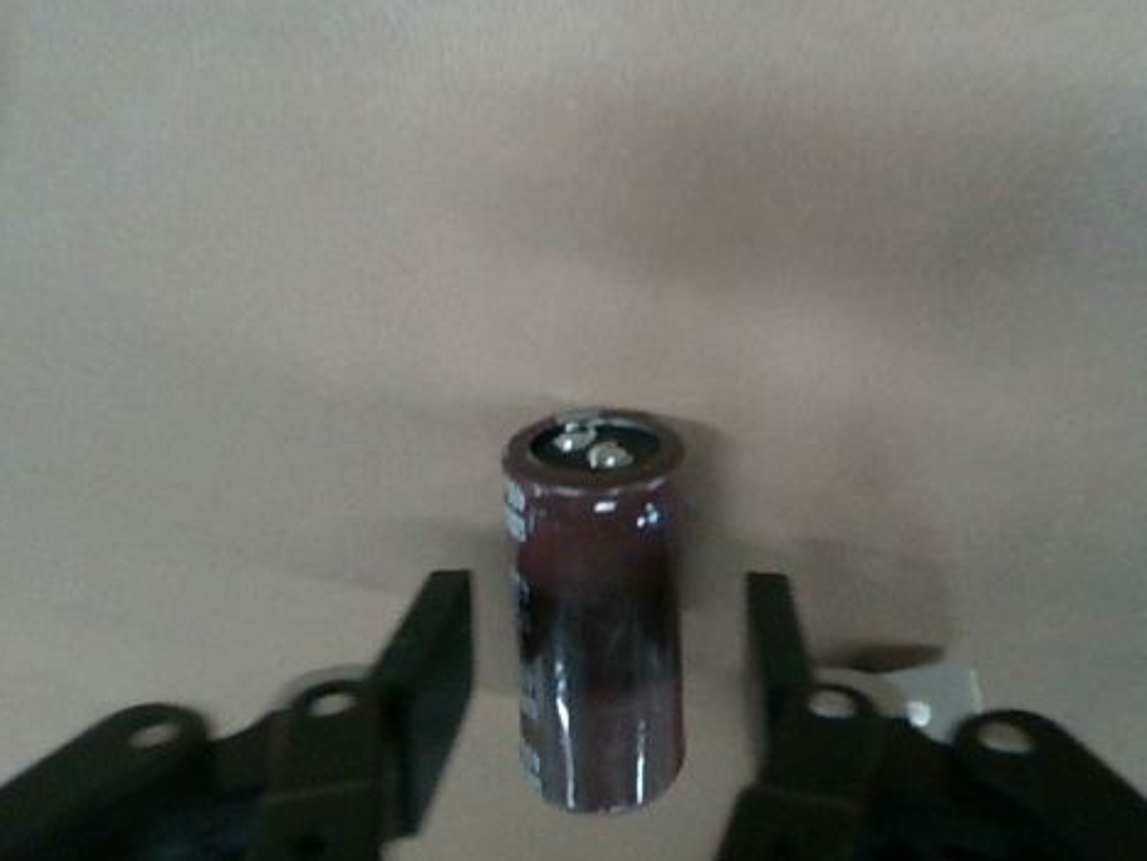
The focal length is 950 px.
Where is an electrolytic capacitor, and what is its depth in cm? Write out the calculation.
Pixel: (599, 607)
Edge pixels: (591, 408), (597, 813)
Size in the image = √((597 - 591)² + (813 - 408)²) = 405 px
Actual size ≈ 6.7 cm
Depth = focal length · actual size / size in the image = 950 · 6.7 / 405 = 15.7 cm
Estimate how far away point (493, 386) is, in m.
0.169
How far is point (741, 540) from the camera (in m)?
0.173
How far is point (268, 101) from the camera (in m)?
0.157
